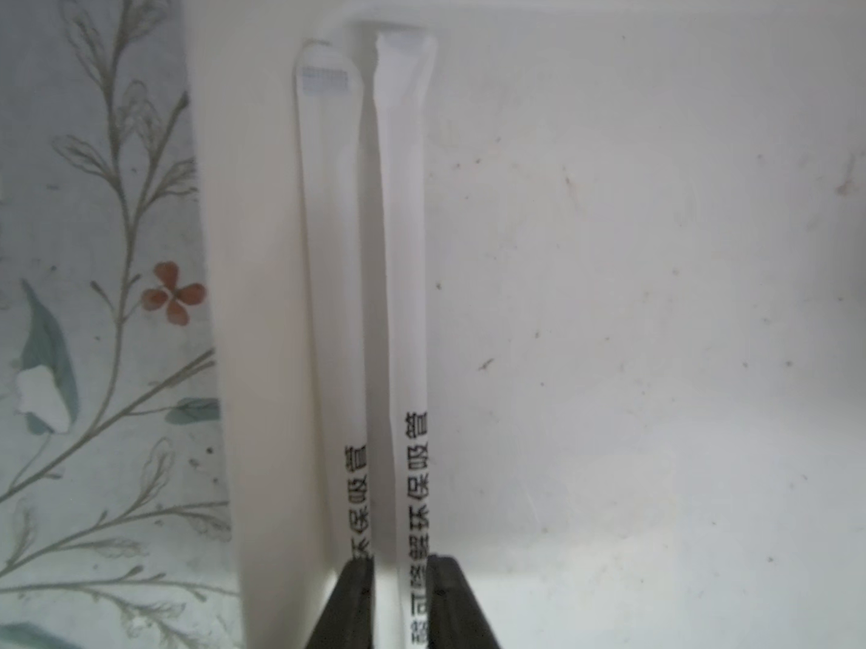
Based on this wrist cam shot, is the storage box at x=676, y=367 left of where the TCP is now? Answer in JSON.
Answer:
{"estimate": false}
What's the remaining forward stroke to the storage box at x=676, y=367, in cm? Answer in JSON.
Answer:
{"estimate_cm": 2.7}
